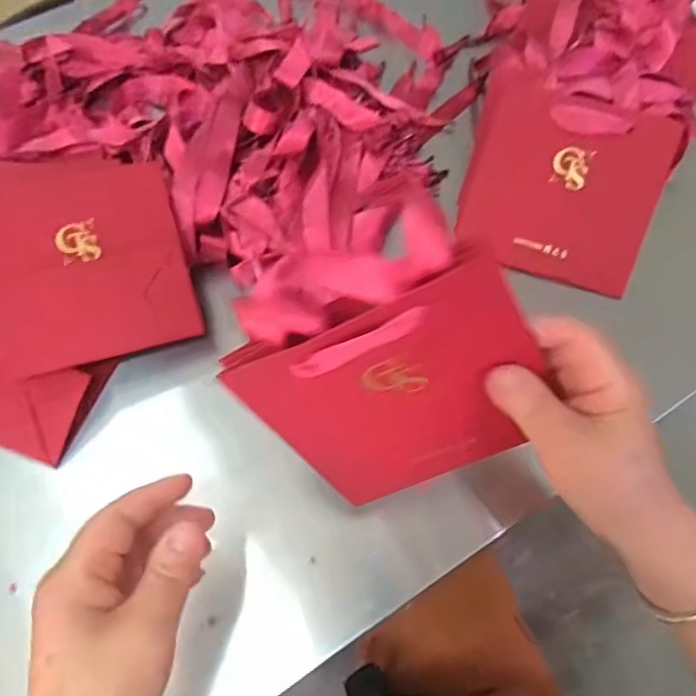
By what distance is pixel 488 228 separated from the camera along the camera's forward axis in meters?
0.454

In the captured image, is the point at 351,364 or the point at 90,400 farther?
the point at 90,400

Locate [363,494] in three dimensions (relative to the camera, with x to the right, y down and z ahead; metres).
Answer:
(0.010, 0.090, 0.339)

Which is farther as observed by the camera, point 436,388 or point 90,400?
point 90,400

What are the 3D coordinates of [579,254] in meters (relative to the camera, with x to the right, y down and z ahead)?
(0.186, -0.075, 0.438)

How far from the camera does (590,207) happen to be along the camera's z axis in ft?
1.438

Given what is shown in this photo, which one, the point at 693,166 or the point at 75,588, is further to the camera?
the point at 693,166

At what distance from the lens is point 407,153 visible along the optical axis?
49.4cm

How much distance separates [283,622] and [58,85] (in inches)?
20.05

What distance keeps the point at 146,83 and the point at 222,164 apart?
0.469 feet

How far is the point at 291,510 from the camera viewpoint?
0.469m

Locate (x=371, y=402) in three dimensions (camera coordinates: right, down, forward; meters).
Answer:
(0.013, 0.028, 0.287)

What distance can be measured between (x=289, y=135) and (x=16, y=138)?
0.246 m

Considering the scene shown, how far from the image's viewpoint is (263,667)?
0.423 meters

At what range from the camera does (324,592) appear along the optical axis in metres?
0.458

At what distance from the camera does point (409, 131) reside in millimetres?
509

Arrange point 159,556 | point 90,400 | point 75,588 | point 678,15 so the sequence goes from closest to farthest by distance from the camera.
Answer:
1. point 75,588
2. point 159,556
3. point 90,400
4. point 678,15

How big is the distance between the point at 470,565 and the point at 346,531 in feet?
0.368

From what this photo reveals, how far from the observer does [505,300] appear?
9.67 inches

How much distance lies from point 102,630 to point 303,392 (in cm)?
13.2

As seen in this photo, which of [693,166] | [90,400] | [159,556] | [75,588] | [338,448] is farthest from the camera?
[693,166]

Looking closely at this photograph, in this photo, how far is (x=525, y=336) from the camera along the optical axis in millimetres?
261

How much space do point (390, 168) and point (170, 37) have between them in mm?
290
